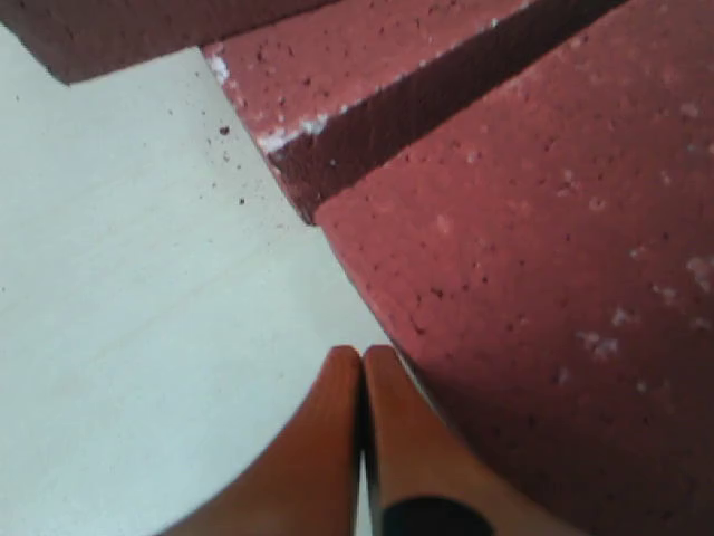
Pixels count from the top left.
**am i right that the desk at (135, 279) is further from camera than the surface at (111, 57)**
yep

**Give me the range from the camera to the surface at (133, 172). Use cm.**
approximately 19.1 centimetres

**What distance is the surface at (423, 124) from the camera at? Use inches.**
approximately 6.2 inches

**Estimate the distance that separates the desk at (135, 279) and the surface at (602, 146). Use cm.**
approximately 14.0 centimetres

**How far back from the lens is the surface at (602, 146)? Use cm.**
approximately 11.1 centimetres

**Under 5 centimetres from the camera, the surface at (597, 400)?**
nope

